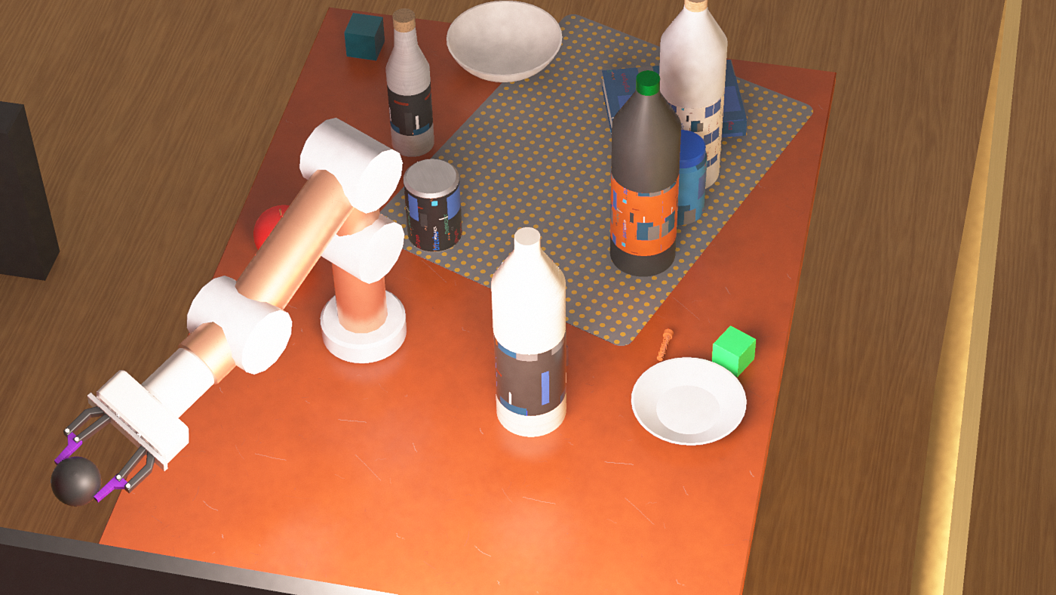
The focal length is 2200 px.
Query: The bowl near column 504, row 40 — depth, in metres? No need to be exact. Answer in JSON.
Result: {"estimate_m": 3.3}
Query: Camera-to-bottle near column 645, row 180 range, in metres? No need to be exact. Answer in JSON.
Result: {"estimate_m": 2.8}
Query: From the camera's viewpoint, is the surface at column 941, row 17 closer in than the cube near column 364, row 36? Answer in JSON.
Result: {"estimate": false}
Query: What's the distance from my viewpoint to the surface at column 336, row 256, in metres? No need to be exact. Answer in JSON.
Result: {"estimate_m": 2.7}
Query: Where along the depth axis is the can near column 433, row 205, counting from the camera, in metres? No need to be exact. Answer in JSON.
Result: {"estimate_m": 2.9}
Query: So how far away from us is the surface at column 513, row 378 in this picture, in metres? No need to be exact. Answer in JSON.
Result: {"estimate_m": 2.7}
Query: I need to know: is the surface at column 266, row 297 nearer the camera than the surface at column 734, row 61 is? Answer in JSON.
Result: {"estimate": true}
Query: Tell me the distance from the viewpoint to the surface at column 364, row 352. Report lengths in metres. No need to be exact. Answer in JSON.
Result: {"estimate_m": 2.8}
